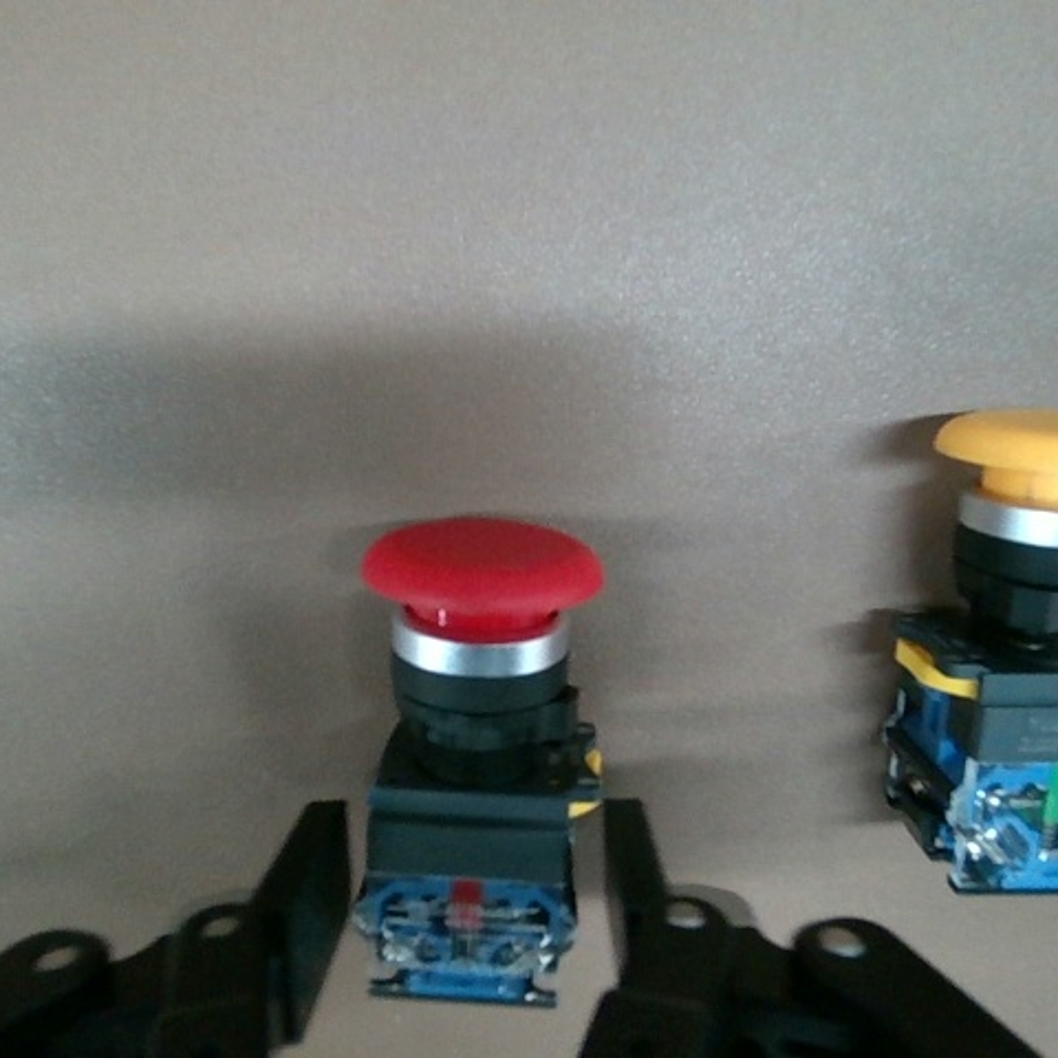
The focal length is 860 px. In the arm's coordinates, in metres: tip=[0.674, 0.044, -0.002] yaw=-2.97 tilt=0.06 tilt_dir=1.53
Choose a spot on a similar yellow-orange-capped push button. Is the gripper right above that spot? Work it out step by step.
Similar yellow-orange-capped push button: pixel (1054, 664)
Spot straight below the gripper: (473, 842)
Error right in the picture ≈ 0.095 m
Error up in the picture ≈ 0.042 m
Picture right, in the arm's axes = (cos(yaw), sin(yaw)) = (cos(-2.97), sin(-2.97)) = (-0.985, -0.171)
Picture up, in the arm's axes = (-sin(yaw), cos(yaw)) = (0.171, -0.985)
Move = error right · picture right + error up · picture up = 0.095 · (-0.985, -0.171) + 0.042 · (0.171, -0.985) = (-0.086, -0.058) m
Target = tip + move = (0.674, 0.044) + (-0.086, -0.058) = (0.588, -0.014) m
Distance to move = √((-0.086)² + (-0.058)²) = 0.104 m
Lined up (within 0.02 m)? 0.104 ≥ 0.02, so no
